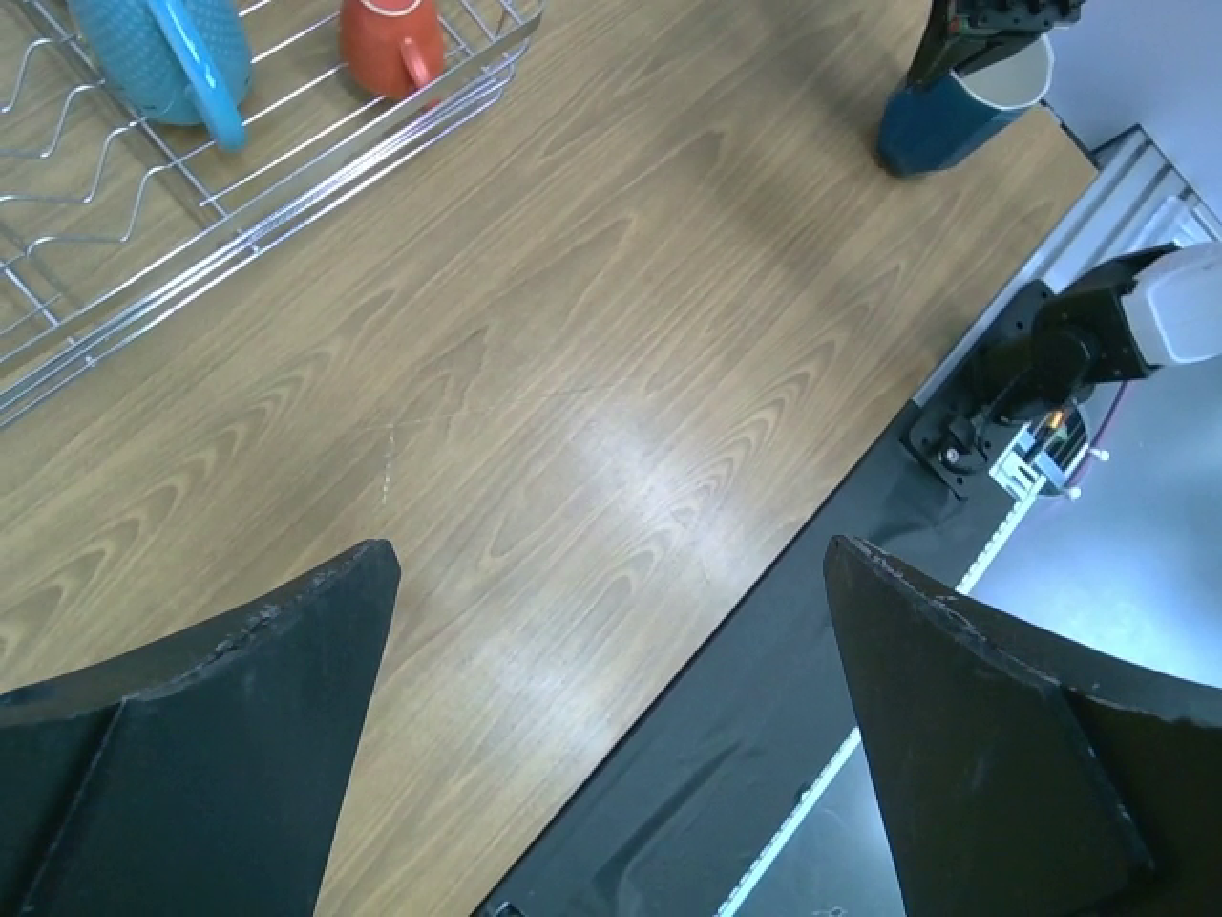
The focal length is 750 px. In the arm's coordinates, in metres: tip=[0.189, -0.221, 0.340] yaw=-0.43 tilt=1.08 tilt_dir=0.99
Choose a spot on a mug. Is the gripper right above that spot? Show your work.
Mug: pixel (172, 56)
Where the gripper would land: (480, 586)
Gap right in the image ≈ -0.173 m
Gap up in the image ≈ 0.275 m
Image right, in the arm's axes = (cos(yaw), sin(yaw)) = (cos(-0.43), sin(-0.43)) = (0.909, -0.417)
Image up, in the arm's axes = (-sin(yaw), cos(yaw)) = (0.417, 0.909)
Move = gap right × image right + gap up × image up = -0.173 × (0.909, -0.417) + 0.275 × (0.417, 0.909) = (-0.043, 0.322) m
New position = tip + move = (0.189, -0.221) + (-0.043, 0.322) = (0.146, 0.101) m
Length of the move = √((-0.043)² + 0.322²) = 0.325 m
Lined up (within 0.02 m)? 0.325 ≥ 0.02, so no
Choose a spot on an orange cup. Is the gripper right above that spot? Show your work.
Orange cup: pixel (392, 42)
Where the gripper would land: (480, 586)
Gap right in the image ≈ -0.064 m
Gap up in the image ≈ 0.315 m
Image right, in the arm's axes = (cos(yaw), sin(yaw)) = (cos(-0.43), sin(-0.43)) = (0.909, -0.417)
Image up, in the arm's axes = (-sin(yaw), cos(yaw)) = (0.417, 0.909)
Move = gap right × image right + gap up × image up = -0.064 × (0.909, -0.417) + 0.315 × (0.417, 0.909) = (0.073, 0.313) m
New position = tip + move = (0.189, -0.221) + (0.073, 0.313) = (0.262, 0.092) m
Length of the move = √(0.073² + 0.313²) = 0.321 m
Lined up (within 0.02 m)? 0.321 ≥ 0.02, so no
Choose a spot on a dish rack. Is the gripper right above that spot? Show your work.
Dish rack: pixel (128, 214)
Where the gripper would land: (480, 586)
Gap right in the image ≈ -0.215 m
Gap up in the image ≈ 0.221 m
Image right, in the arm's axes = (cos(yaw), sin(yaw)) = (cos(-0.43), sin(-0.43)) = (0.909, -0.417)
Image up, in the arm's axes = (-sin(yaw), cos(yaw)) = (0.417, 0.909)
Move = gap right × image right + gap up × image up = -0.215 × (0.909, -0.417) + 0.221 × (0.417, 0.909) = (-0.103, 0.291) m
New position = tip + move = (0.189, -0.221) + (-0.103, 0.291) = (0.086, 0.070) m
Length of the move = √((-0.103)² + 0.291²) = 0.309 m
Lined up (within 0.02 m)? 0.309 ≥ 0.02, so no
